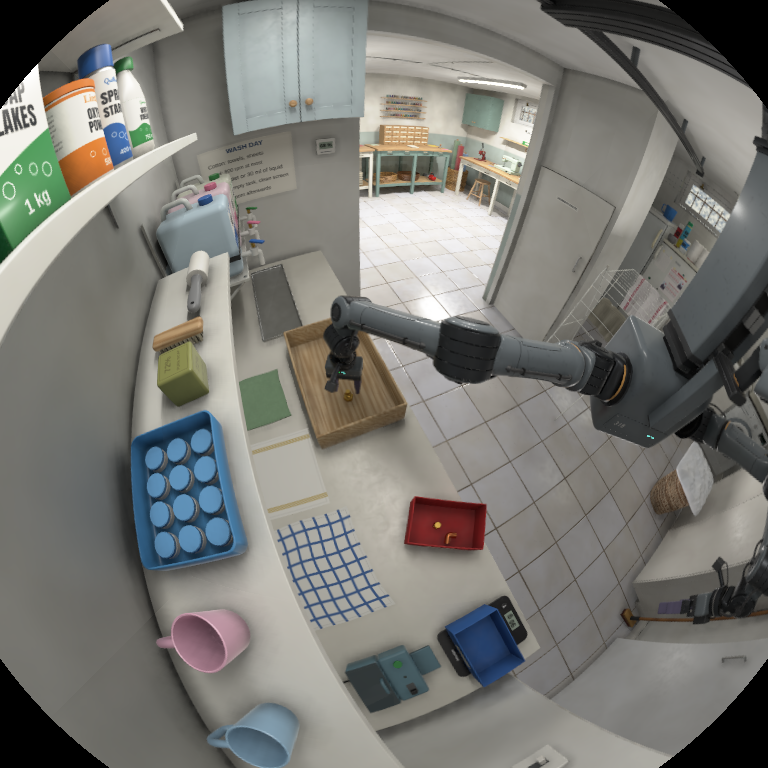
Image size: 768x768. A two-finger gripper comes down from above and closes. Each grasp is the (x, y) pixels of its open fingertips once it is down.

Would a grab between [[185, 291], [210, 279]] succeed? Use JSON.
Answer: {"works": true}

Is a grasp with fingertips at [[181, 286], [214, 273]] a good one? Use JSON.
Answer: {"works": true}

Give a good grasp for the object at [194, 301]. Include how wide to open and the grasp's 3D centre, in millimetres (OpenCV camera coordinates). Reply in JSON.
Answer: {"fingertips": [[184, 287], [211, 275]], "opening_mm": 71, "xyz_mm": [-419, -231, 517]}

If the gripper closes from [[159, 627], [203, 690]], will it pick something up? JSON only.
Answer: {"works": false, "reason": "off_balance"}

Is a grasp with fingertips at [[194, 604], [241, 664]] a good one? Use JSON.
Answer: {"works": true}

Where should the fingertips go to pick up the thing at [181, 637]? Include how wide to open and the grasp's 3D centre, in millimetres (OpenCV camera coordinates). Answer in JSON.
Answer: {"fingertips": [[180, 612], [237, 672]], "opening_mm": 90, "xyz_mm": [-186, 272, 167]}

